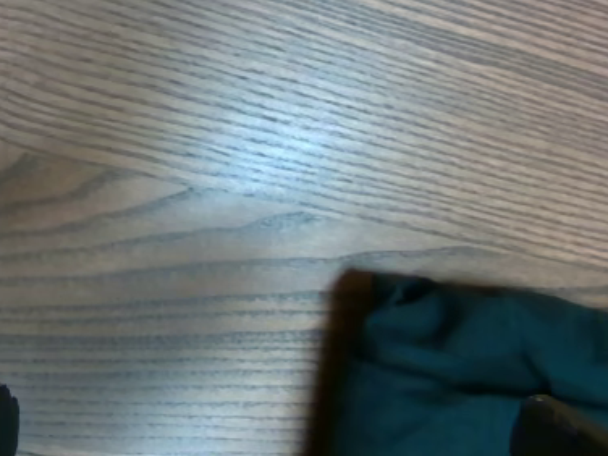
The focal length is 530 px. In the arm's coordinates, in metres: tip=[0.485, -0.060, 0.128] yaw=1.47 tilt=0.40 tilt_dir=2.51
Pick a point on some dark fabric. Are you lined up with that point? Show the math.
Dark fabric: pixel (463, 350)
Where the gripper would land: (201, 272)
Error right in the picture ≈ 0.112 m
Error up in the picture ≈ -0.034 m
Picture right, in the arm's axes = (cos(yaw), sin(yaw)) = (cos(1.47), sin(1.47)) = (0.101, 0.995)
Picture up, in the arm's axes = (-sin(yaw), cos(yaw)) = (-0.995, 0.101)
Move = error right · picture right + error up · picture up = 0.112 · (0.101, 0.995) + (-0.034) · (-0.995, 0.101) = (0.045, 0.108) m
New position = tip + move = (0.485, -0.060) + (0.045, 0.108) = (0.530, 0.048) m
Distance to move = √(0.045² + 0.108²) = 0.117 m
Lined up (within 0.02 m)? 0.117 ≥ 0.02, so no
